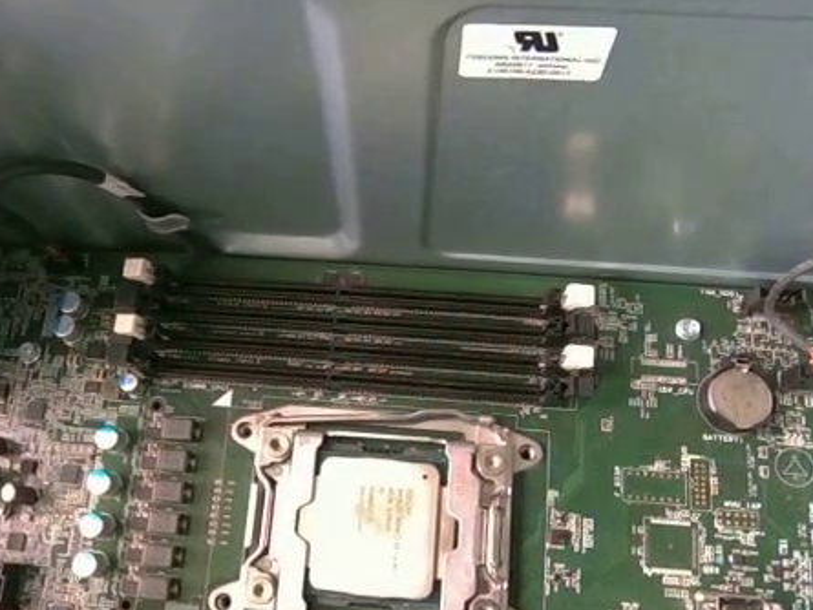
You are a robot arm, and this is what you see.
true distance the coin battery at (735, 397) to the cpu cover at (282, 537) = 15 cm
